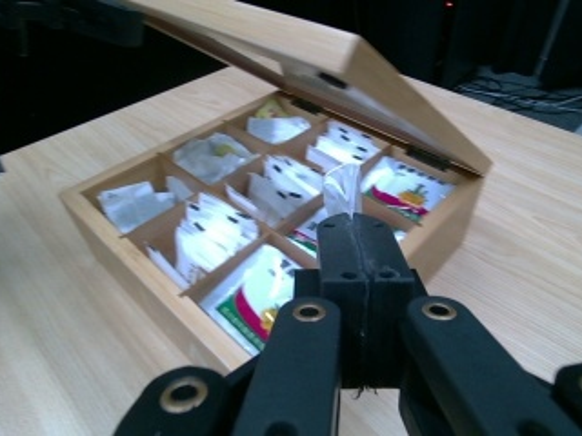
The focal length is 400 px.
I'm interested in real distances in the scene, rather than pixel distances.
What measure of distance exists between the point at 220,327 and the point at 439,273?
0.194 metres

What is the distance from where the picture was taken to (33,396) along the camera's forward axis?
0.269 meters

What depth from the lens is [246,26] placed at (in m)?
0.153

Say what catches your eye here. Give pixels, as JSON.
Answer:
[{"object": "small white paper tea sachet", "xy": [341, 189]}]

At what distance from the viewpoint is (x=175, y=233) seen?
27.4 centimetres

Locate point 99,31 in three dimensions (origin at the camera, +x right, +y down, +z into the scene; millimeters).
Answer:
(-117, -114, 249)

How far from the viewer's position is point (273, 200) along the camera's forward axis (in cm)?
29.4

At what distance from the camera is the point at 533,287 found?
30.4 cm

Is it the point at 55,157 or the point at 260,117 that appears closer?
the point at 260,117

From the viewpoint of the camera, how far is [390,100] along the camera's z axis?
6.53 inches

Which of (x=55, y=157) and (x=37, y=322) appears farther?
(x=55, y=157)

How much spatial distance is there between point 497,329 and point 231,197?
220mm

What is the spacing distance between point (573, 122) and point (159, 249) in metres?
1.965

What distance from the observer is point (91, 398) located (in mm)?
265

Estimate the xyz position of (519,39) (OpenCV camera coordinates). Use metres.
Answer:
(1.156, -0.908, 1.916)

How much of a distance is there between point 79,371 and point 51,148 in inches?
12.41

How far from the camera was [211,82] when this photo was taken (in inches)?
23.41

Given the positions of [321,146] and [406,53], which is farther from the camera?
[406,53]
